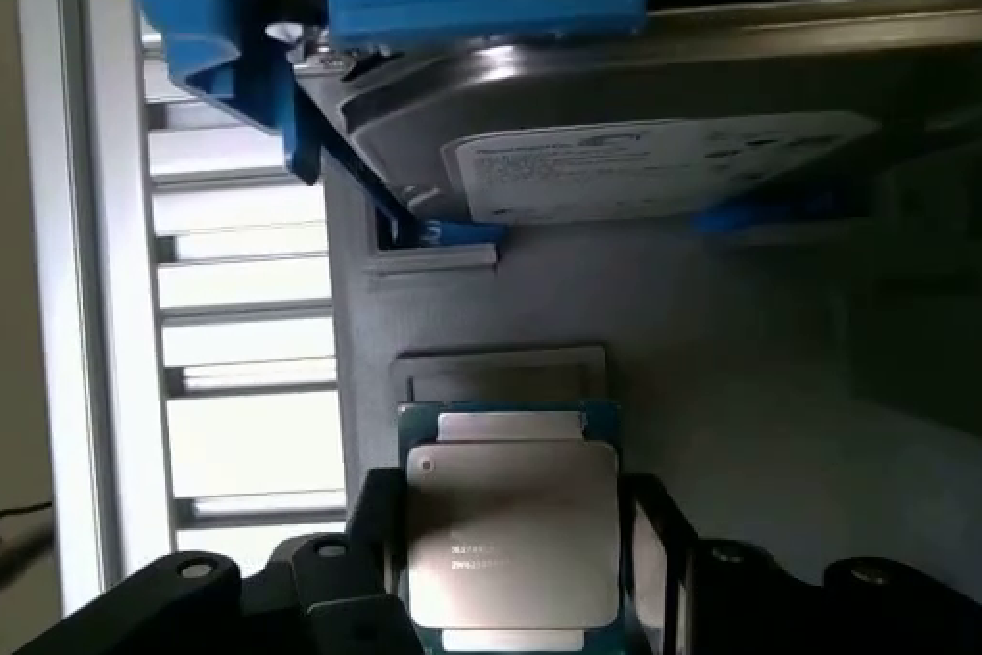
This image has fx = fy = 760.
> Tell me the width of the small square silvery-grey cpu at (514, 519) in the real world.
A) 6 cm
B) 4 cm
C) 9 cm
B)
